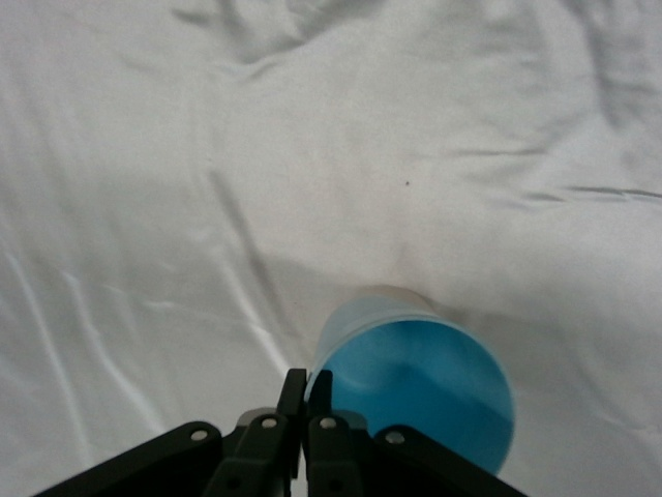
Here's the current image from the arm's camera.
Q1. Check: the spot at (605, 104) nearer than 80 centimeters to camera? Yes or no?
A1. yes

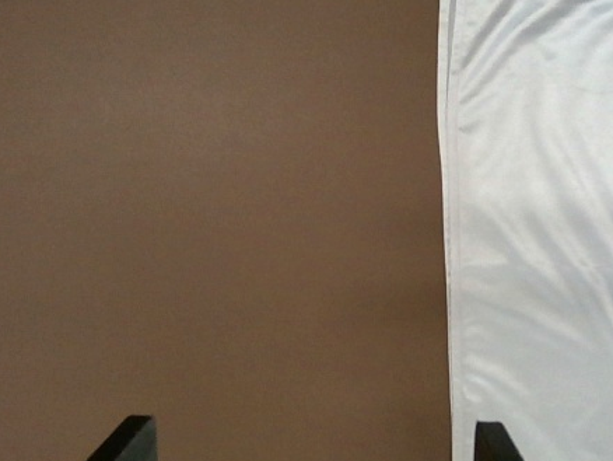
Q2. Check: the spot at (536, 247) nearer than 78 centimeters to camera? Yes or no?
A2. yes

